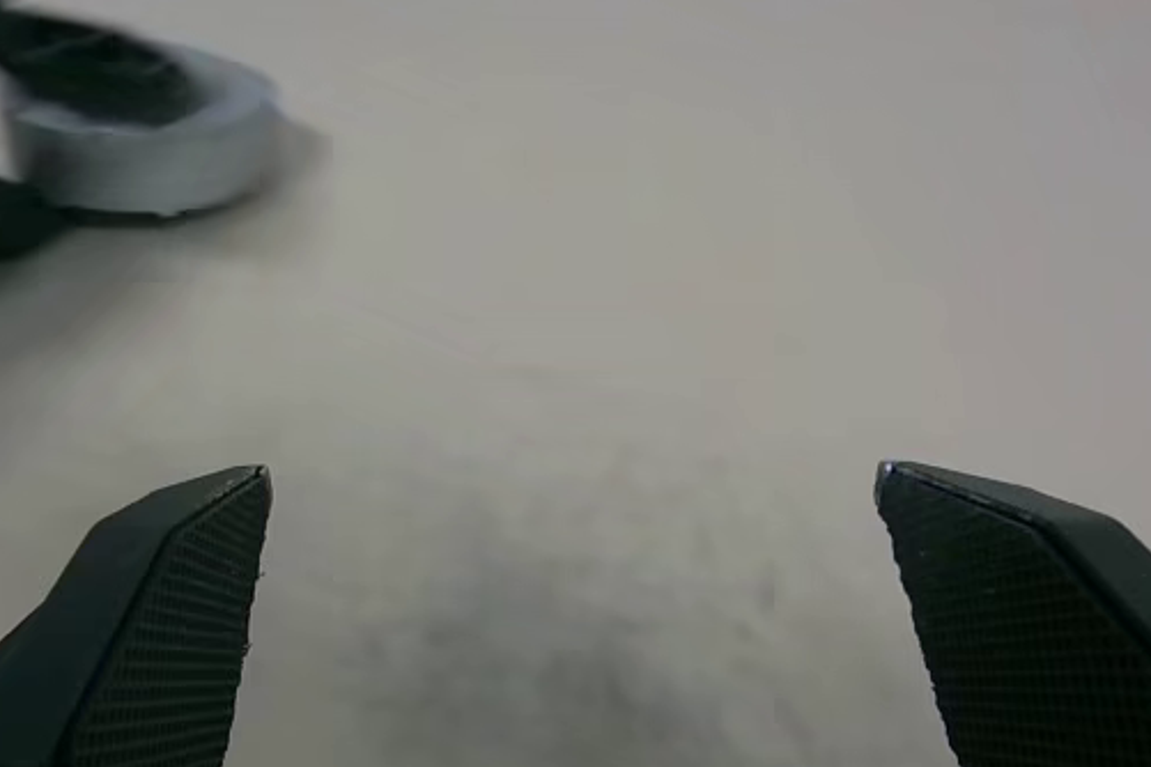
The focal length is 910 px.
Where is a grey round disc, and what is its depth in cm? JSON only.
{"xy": [201, 161], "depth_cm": 27.6}
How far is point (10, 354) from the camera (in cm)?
24.3
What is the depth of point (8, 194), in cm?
25.8
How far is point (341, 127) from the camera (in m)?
0.328
